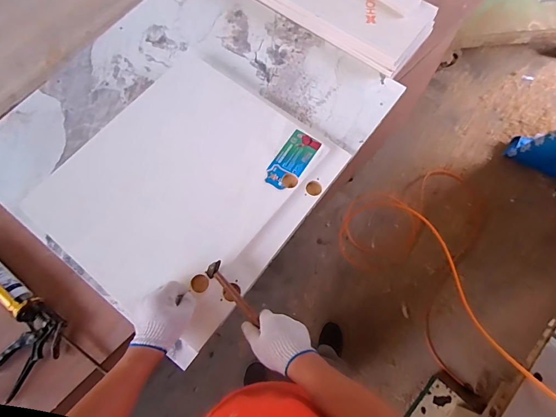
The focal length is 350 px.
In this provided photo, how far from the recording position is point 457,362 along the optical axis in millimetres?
1468

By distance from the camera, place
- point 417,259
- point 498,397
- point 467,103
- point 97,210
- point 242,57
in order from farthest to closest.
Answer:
point 467,103 > point 417,259 > point 242,57 > point 97,210 > point 498,397

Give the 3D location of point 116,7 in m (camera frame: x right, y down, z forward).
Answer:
(-0.563, -0.703, 1.248)

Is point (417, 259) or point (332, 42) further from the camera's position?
point (417, 259)

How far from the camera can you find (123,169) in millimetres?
878

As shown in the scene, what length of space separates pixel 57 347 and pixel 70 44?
90.1 cm

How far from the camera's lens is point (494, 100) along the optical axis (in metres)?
2.003

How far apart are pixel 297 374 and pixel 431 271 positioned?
47.65 inches

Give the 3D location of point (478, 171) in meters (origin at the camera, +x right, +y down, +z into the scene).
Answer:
(1.020, -0.187, 1.779)

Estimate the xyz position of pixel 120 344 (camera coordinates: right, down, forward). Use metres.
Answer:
(-0.329, 0.284, 0.745)

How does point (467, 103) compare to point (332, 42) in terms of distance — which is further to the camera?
point (467, 103)

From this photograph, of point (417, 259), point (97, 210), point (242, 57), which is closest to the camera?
point (97, 210)

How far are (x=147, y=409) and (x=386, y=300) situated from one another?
108.8 centimetres

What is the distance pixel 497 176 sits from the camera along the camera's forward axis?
1.773m

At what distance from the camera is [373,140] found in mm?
1638

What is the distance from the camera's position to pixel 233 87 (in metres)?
0.906

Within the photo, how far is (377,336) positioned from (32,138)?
1446 mm

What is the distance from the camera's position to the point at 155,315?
619 mm

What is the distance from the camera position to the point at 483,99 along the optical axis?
6.638 ft

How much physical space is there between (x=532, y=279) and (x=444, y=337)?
17.92 inches

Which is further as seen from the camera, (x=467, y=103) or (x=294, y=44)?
(x=467, y=103)

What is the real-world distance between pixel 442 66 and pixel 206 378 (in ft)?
6.547

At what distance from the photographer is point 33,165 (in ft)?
2.812
